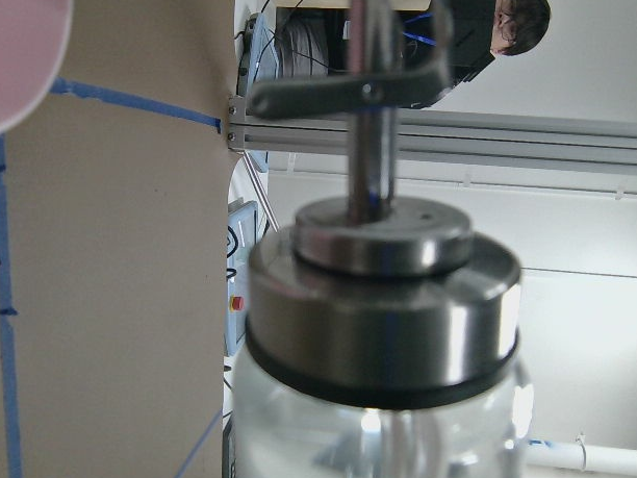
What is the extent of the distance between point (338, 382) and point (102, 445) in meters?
0.278

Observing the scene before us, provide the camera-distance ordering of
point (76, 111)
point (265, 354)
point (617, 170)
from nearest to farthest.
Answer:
point (265, 354)
point (76, 111)
point (617, 170)

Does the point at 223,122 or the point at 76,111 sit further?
the point at 223,122

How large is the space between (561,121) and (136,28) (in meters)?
0.459

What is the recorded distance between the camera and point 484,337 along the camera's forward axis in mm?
225

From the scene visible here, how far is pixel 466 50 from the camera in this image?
1160mm

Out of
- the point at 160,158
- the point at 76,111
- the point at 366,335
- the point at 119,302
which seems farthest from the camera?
the point at 160,158

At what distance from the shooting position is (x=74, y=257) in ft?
1.069

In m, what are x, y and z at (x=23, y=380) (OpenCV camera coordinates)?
(-0.175, 0.084, 0.285)

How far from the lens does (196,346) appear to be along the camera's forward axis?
22.56 inches

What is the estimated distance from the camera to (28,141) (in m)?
0.274

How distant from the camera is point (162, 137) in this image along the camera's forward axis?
44.4 cm

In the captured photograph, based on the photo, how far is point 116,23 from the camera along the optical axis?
351mm

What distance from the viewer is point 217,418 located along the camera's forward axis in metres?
0.687

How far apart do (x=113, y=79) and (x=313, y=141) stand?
283 mm

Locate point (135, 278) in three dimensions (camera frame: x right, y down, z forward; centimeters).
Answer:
(-15.7, 3.4, 41.3)

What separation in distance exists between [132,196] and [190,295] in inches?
7.04

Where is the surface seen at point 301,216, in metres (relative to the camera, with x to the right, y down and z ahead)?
(-0.008, -0.011, 0.230)

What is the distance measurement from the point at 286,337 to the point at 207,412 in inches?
19.46

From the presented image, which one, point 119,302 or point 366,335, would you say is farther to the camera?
point 119,302

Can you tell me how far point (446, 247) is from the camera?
21.4 centimetres

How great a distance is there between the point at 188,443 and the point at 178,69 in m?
0.422

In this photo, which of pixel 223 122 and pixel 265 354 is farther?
pixel 223 122
